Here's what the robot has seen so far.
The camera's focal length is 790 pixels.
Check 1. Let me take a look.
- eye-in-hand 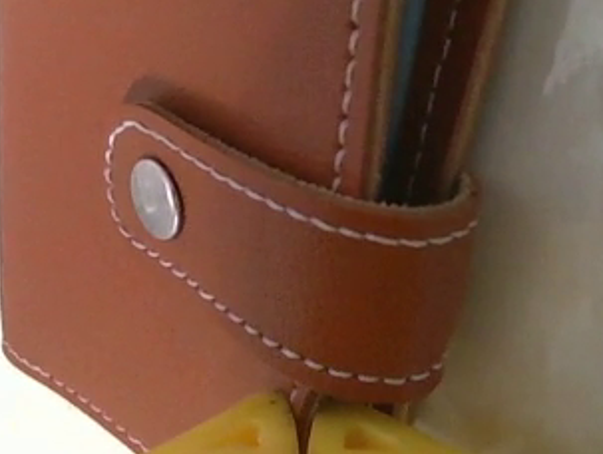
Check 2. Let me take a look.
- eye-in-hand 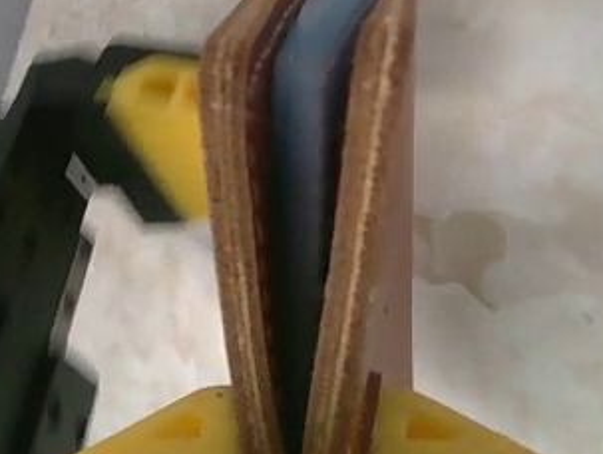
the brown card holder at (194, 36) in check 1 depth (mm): 84
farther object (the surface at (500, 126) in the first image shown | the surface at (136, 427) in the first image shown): surface at (136, 427) in the first image shown
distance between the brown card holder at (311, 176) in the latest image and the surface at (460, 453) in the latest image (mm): 31
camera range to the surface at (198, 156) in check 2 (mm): 219
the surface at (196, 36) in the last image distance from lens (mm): 406
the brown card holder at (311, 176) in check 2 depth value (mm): 70
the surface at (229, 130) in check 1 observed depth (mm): 84
